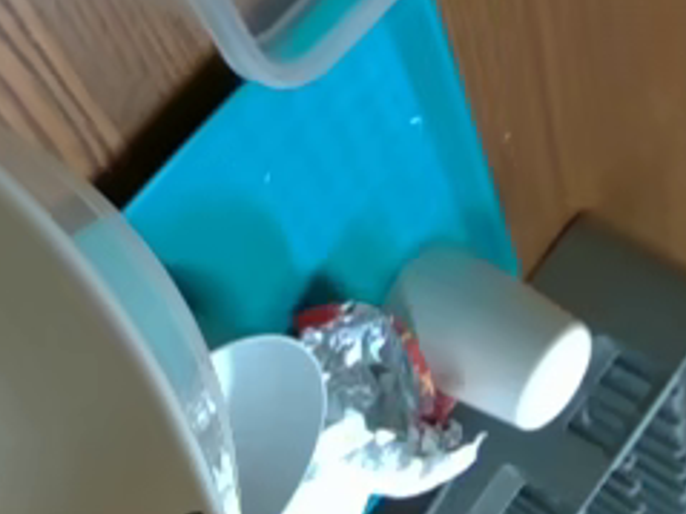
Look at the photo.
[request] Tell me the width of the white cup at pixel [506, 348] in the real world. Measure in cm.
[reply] 6.3 cm
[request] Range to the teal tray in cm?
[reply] 39.2 cm
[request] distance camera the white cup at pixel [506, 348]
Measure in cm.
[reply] 42.7 cm
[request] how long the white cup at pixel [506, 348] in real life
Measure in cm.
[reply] 9.7 cm
